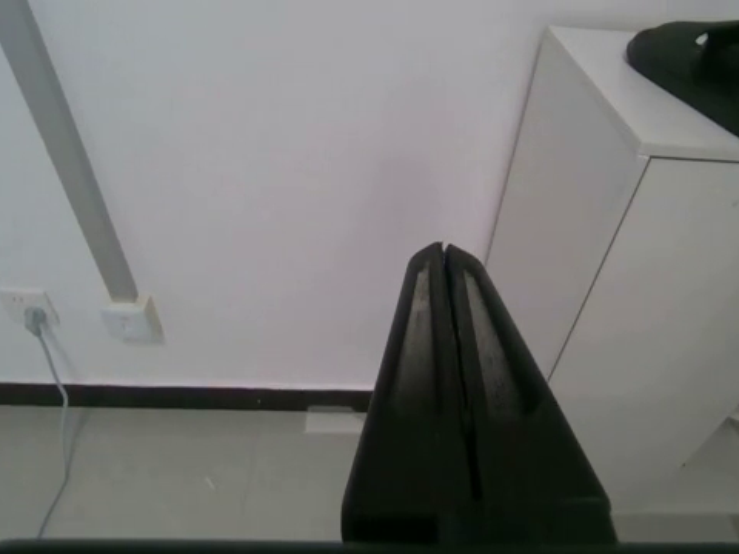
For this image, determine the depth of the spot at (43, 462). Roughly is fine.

78 cm from the camera.

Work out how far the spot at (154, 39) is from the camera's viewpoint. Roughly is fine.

Estimated at 47 cm.

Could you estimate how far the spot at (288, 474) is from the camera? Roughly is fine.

It's roughly 78 cm from the lens.

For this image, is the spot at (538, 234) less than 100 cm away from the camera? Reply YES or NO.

YES

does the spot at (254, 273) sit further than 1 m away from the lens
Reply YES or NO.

NO

